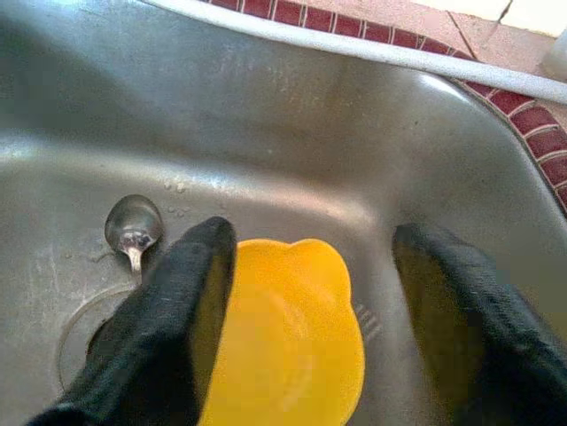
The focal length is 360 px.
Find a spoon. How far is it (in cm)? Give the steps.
Pixel: (133, 226)
Edge pixels: (105, 225), (151, 245)
Size in the image = sqrt((151 - 105)^2 + (245 - 225)^2) = 50 px
True size ≈ 3.5 cm
Distance = focal length * true size / size in the image = 360 * 3.5 / 50 = 25.2 cm
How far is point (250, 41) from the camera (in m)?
0.205
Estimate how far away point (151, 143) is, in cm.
27.2
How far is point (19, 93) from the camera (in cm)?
24.1
